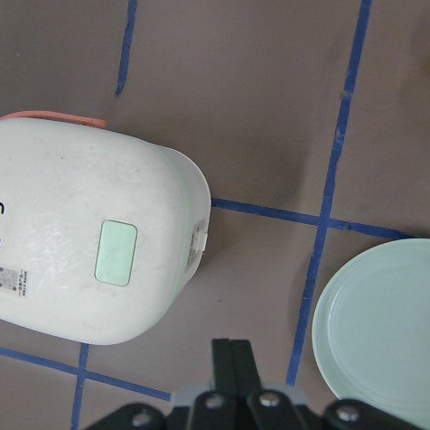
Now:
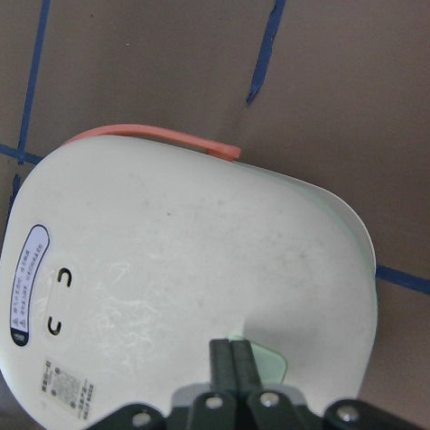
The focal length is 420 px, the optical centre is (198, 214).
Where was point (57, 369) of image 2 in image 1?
[0, 268]
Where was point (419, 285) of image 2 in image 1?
[242, 207]
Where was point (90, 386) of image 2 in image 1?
[25, 272]
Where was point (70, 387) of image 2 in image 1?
[11, 278]
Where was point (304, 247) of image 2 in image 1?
[139, 165]
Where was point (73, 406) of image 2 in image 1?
[14, 289]
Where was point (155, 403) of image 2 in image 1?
[68, 270]
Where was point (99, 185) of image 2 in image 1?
[16, 147]
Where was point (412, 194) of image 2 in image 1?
[230, 148]
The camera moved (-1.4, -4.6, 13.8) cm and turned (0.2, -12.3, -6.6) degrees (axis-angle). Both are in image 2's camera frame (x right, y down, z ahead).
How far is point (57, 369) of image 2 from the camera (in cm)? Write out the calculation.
In image 1: (0, 268)
Lens distortion: small
Corrected for the turn = (0, 268) rotated by (-0.2, 12.3, 6.6) degrees = (97, 249)
Parallax in y = 249 - 369 = -120 px
Pixels from centre = 249 - 214 = 35 px
Depth = (focal length × move down - pixels from centre × move ahead) / parallax = (420 × (-4.6) - 35 × 13.8) / (-120) = (-1932 - 483) / (-120) = -2415 / (-120) = 20.1 cm
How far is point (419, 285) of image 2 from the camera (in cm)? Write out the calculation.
In image 1: (242, 207)
Lens distortion: small
Corrected for the turn = (242, 207) rotated by (-0.2, 12.3, 6.6) degrees = (337, 219)
Parallax in x = 337 - 419 = -82 px
Pixels from centre = 337 - 198 = 139 px
Depth = (focal length × move right - pixels from centre × move ahead) / parallax = (420 × (-1.4) - 139 × 13.8) / (-82) = (-588 - 1918.2) / (-82) = -2506.2 / (-82) = 30.6 cm
